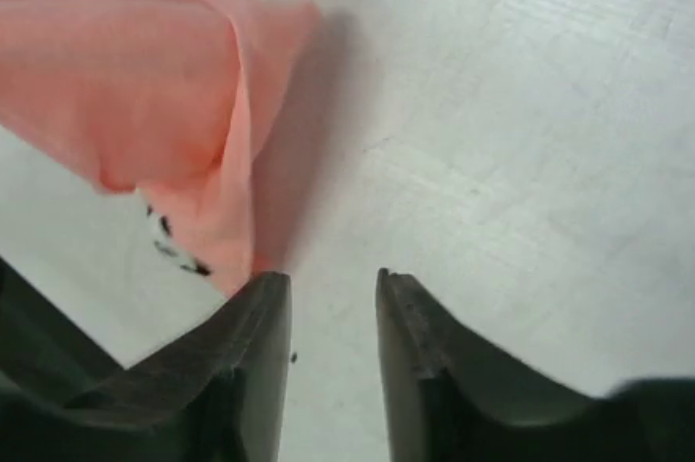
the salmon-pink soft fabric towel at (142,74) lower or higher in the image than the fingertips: higher
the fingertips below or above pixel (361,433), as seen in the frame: above
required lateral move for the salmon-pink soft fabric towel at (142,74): left
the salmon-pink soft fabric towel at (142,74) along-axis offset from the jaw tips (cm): 17
